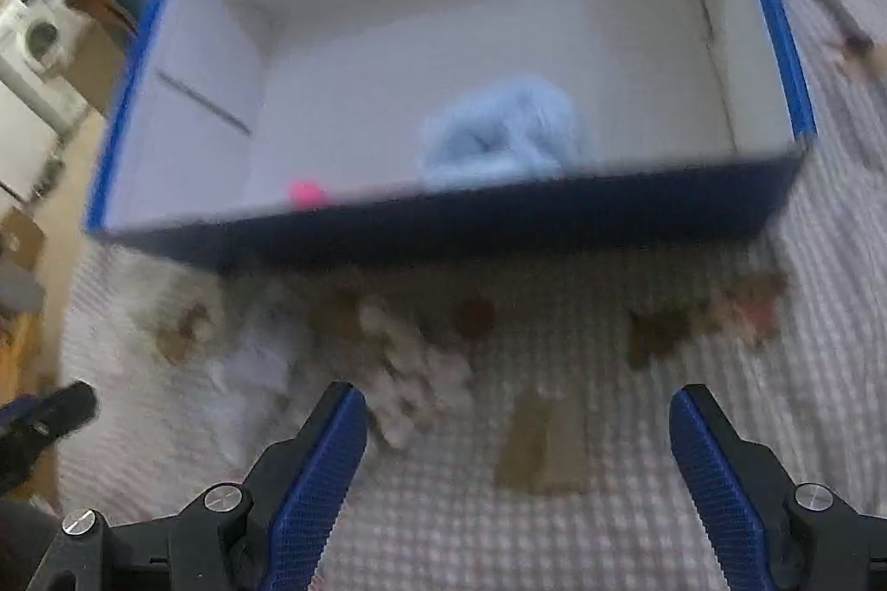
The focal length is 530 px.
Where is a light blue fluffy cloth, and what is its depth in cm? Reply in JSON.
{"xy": [500, 136], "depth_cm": 23.2}
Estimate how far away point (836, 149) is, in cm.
24.1
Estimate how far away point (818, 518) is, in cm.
6.6
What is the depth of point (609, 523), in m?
0.166
